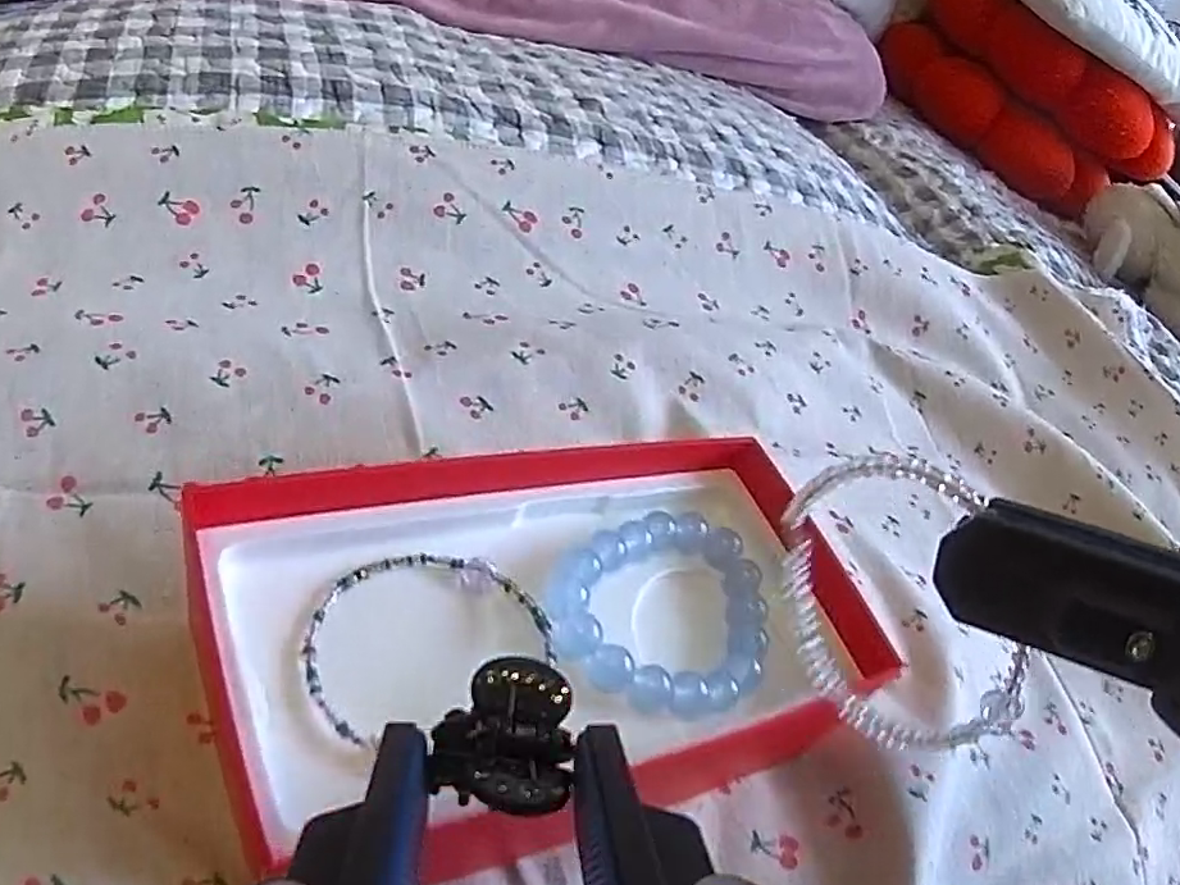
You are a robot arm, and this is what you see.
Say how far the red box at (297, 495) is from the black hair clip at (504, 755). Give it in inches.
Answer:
approx. 3.9 inches
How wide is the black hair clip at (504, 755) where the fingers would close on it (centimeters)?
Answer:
approx. 2.1 centimeters
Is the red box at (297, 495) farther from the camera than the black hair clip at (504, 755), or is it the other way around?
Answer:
the red box
